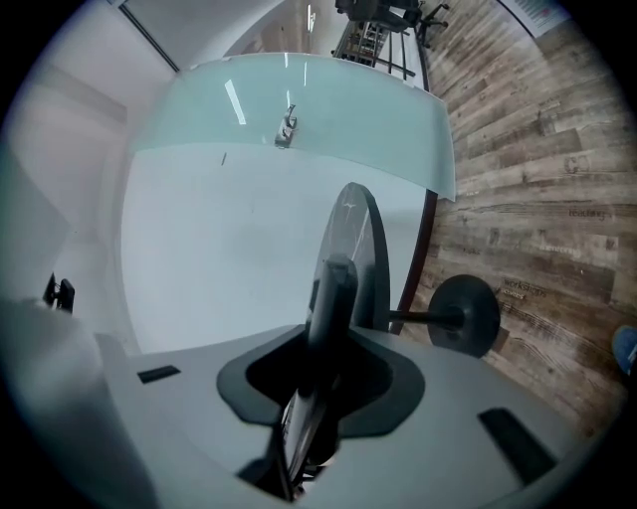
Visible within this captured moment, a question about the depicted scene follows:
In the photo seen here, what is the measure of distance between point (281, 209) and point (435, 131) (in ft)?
3.698

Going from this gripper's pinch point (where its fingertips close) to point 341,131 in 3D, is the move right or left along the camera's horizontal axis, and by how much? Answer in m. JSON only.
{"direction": "right", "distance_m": 0.118}

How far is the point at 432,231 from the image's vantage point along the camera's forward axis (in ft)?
2.811

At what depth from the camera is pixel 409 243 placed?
86.7 centimetres

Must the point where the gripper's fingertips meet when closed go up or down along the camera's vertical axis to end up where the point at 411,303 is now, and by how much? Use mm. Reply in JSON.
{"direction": "down", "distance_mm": 305}

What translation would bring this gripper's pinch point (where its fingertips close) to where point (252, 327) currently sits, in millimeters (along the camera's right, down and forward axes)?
(-459, 458, 795)

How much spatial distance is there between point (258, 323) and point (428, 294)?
110.3 cm

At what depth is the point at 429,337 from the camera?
2.262ft

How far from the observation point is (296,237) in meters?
0.831

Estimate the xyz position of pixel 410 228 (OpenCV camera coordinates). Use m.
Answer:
(0.556, -0.150, 0.853)

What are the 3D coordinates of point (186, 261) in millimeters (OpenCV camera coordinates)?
(-912, 67, 817)

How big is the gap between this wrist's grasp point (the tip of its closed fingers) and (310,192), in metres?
0.793

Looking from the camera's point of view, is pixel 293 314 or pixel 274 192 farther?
pixel 293 314

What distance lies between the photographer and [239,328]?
900 millimetres

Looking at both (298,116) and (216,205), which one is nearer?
(298,116)

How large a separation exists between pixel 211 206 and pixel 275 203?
414mm

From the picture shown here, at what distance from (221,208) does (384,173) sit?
3.263ft

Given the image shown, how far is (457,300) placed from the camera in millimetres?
563

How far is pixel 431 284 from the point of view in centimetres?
79.2

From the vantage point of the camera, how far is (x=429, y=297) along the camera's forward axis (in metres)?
0.783

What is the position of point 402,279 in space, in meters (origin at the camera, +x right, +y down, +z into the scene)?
(0.526, 0.180, 0.899)

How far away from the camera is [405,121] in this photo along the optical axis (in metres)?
0.678

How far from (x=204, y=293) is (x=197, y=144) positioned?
1017 millimetres

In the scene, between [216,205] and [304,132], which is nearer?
[304,132]

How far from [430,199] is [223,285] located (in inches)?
57.52
